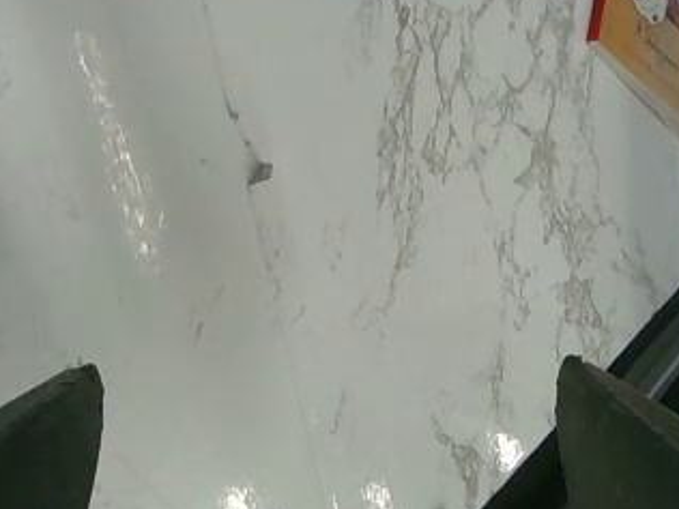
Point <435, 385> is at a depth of 11.2 inches.
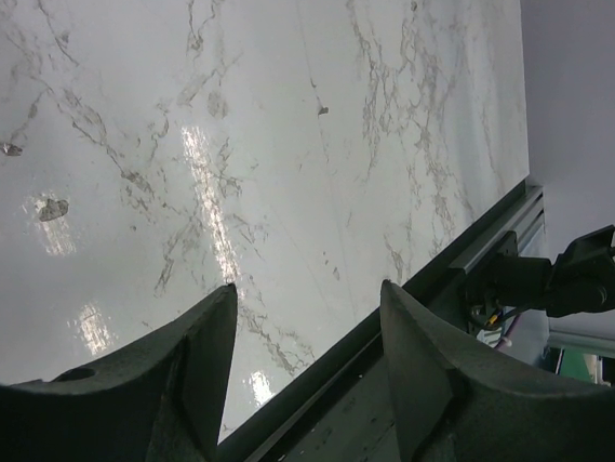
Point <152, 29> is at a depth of 7.4 inches.
